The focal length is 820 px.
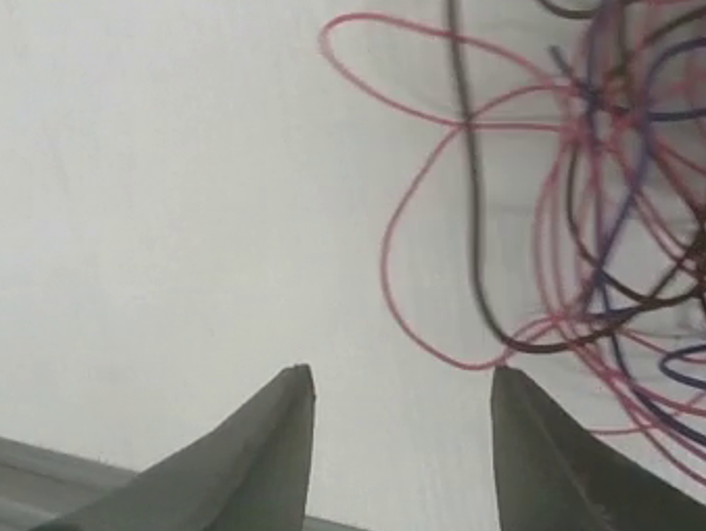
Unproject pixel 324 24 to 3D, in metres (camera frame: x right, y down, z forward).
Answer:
(-0.007, -0.063, 0.215)

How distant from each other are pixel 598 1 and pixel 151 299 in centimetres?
18.7

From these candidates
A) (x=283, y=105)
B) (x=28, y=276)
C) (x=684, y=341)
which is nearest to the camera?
(x=684, y=341)

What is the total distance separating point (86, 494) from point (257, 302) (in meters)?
0.170

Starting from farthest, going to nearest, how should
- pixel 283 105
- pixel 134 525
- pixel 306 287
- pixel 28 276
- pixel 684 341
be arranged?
1. pixel 28 276
2. pixel 306 287
3. pixel 283 105
4. pixel 684 341
5. pixel 134 525

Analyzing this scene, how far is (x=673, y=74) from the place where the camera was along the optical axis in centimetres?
17.4

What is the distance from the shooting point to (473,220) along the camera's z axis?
0.214 metres

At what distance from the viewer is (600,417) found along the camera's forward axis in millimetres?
218

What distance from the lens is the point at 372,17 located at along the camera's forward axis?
0.680ft

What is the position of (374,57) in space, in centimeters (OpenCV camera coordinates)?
(0.6, -5.4, 21.1)

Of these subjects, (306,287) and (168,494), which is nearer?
(168,494)

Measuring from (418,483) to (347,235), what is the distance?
0.087m

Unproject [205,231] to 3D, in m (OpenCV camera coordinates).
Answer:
(-0.047, -0.012, 0.268)

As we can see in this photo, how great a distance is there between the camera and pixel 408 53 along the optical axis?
206mm

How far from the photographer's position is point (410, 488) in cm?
26.7

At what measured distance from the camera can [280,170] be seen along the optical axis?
0.242 metres

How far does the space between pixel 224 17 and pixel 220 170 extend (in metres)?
0.046

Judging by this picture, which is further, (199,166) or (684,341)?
(199,166)

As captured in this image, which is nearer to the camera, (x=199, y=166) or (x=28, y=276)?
(x=199, y=166)

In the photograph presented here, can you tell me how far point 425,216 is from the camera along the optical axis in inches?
8.73

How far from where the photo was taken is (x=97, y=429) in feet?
1.144

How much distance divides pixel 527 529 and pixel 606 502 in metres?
0.019

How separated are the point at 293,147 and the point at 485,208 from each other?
0.060m
